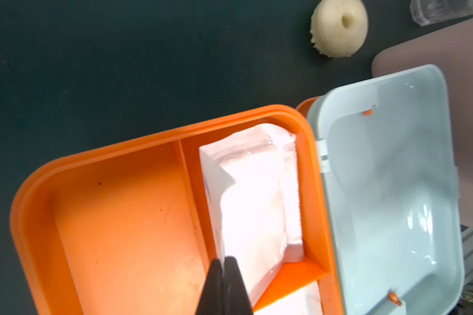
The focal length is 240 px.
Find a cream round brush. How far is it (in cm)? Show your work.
Location: (338, 22)
Opposite edges: (310, 23), (368, 23)
Apparent span = 368 - 310 = 58 px
Real span ≈ 6.7 cm
Distance from the camera = focal length · real span / apparent span = 240 · 6.7 / 58 = 27.7 cm
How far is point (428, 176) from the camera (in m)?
0.225
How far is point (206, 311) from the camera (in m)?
0.068
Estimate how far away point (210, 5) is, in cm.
25.0
